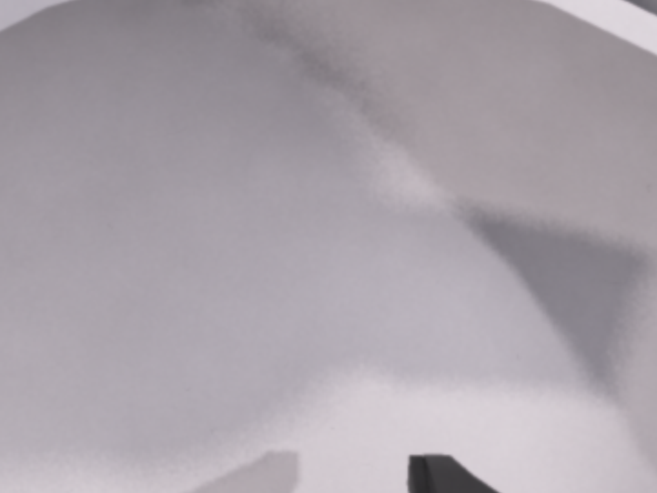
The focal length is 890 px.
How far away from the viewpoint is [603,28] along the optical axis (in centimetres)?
8.1

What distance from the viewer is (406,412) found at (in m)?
0.134

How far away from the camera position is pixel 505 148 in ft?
0.363

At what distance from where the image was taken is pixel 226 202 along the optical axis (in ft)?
0.405

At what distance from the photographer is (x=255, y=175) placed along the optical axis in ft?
0.397

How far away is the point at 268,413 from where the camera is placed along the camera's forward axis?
0.441 ft

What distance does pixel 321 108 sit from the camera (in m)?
0.111

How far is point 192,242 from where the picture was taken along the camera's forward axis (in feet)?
0.412

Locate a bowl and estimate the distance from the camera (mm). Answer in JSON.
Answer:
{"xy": [308, 291], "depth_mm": 128}

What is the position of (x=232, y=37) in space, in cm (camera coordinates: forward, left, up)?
(9.7, 1.1, 2.3)
